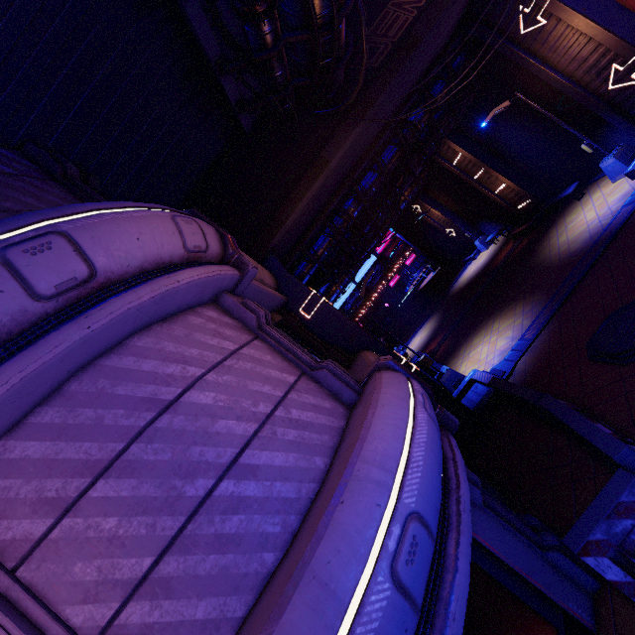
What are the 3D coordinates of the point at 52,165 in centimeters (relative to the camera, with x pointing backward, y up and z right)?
(-589, 282, -492)

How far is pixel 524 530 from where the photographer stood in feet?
17.1

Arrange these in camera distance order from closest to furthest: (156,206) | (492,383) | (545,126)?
(156,206) → (492,383) → (545,126)

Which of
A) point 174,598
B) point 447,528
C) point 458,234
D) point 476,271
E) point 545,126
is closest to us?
point 174,598

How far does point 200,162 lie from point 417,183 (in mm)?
18333

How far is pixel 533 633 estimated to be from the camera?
14.5 feet

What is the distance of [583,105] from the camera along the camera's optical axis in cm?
1281

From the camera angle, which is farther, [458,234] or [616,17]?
[458,234]

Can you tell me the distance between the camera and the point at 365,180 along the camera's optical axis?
14586 millimetres

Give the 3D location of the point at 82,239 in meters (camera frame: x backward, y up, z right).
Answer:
(-3.56, 0.87, -2.63)

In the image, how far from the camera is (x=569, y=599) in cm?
478

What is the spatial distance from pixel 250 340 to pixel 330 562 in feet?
10.9

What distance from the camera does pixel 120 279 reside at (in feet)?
12.9

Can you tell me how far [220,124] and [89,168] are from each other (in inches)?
175

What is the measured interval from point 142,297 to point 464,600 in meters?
4.70

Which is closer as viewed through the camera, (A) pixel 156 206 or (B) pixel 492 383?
(A) pixel 156 206

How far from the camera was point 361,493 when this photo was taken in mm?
3113

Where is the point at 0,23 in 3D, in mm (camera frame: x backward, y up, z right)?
(-4922, 4560, -4914)

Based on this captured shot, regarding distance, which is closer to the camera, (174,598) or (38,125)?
(174,598)

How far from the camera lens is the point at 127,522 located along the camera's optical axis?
3.15 metres

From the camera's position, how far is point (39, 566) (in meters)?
2.96

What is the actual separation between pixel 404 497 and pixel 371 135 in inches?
518

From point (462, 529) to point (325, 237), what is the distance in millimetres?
12630
